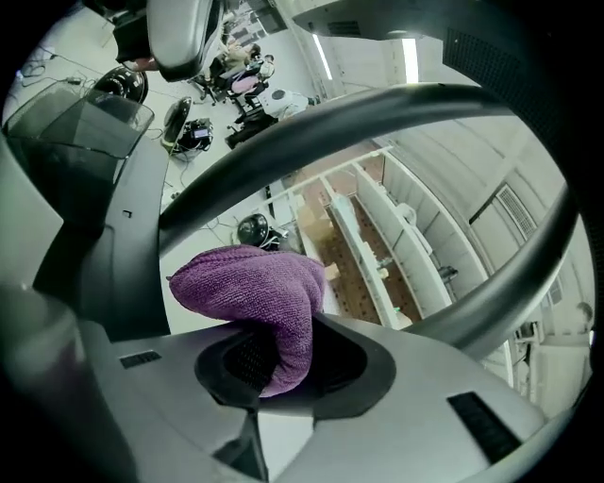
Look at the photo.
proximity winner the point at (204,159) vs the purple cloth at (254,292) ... The purple cloth at (254,292)
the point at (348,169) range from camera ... 64.3in
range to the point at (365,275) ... 59.6in
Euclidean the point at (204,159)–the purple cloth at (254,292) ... 67.5in
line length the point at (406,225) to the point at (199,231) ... 63.4in
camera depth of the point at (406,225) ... 40.4in
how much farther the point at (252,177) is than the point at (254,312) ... 1.9in
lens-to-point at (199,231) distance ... 35.8in
